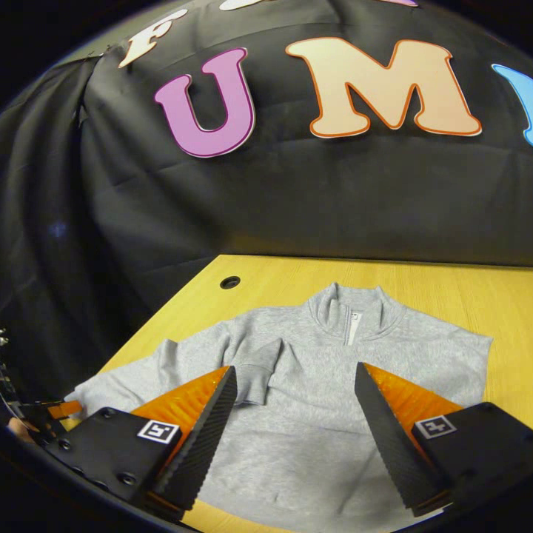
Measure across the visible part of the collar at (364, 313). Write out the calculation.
Real span ≈ 17.8 cm
Edges: (307, 309), (401, 316)
Apparent span = √((401 − 307)² + (316 − 309)²) = 94 px
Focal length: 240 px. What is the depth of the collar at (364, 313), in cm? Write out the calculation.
Depth = focal length × real span / apparent span = 240 × 17.8 / 94 = 45.4 cm
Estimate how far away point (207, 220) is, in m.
0.649
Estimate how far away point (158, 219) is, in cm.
63.7
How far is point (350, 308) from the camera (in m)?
0.446
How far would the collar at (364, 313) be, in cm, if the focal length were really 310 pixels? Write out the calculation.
Depth = focal length × real span / apparent span = 310 × 17.8 / 94 = 58.7 cm
